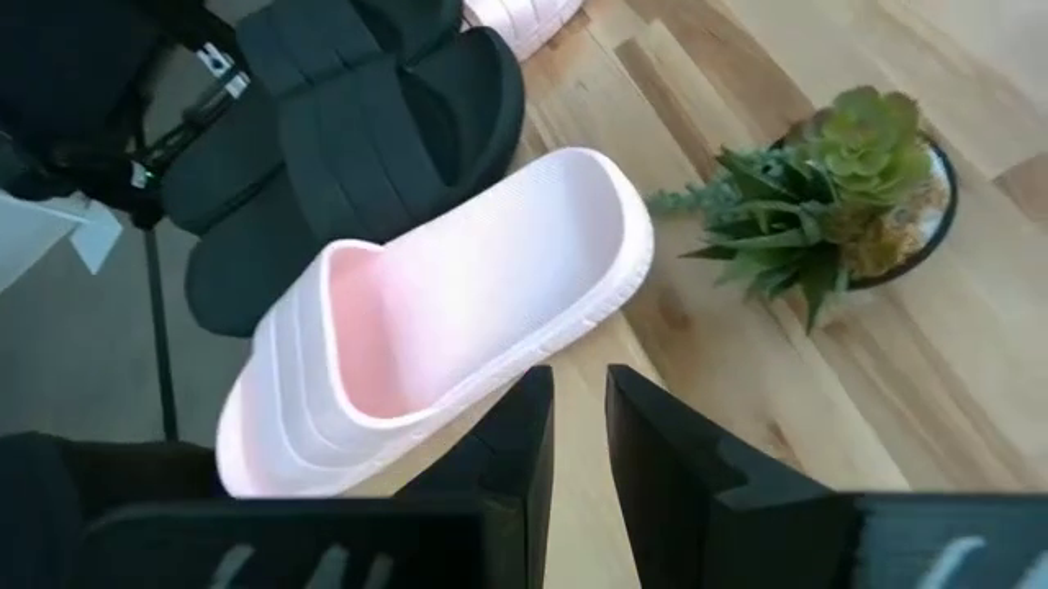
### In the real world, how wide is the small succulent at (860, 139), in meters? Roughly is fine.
Roughly 0.05 meters.

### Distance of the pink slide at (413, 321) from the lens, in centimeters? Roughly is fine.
Roughly 25 centimeters.

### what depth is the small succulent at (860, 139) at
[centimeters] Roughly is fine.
Roughly 28 centimeters.

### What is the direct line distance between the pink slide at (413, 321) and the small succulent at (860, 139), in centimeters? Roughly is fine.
Roughly 25 centimeters.

